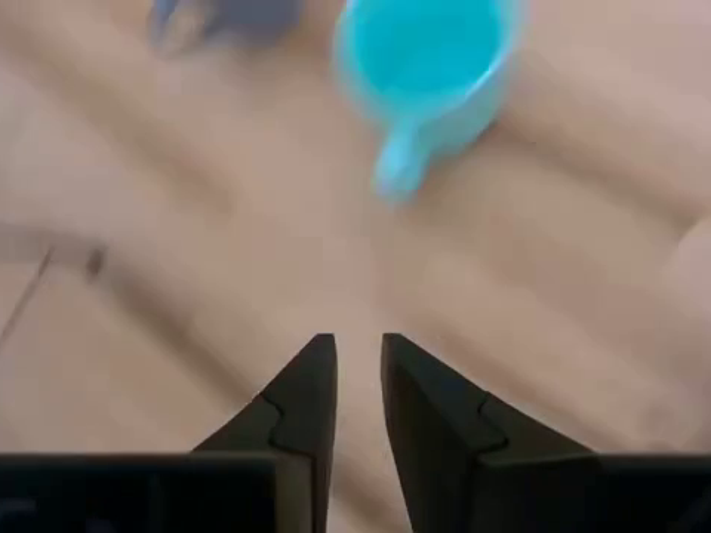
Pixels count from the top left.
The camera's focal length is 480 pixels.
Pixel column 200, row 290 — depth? 364 mm.
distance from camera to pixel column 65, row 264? 346 mm.
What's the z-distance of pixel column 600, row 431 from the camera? 293 mm.
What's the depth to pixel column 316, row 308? 341 mm.
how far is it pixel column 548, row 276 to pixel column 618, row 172 74 mm.
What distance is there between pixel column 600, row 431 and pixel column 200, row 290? 284 mm.
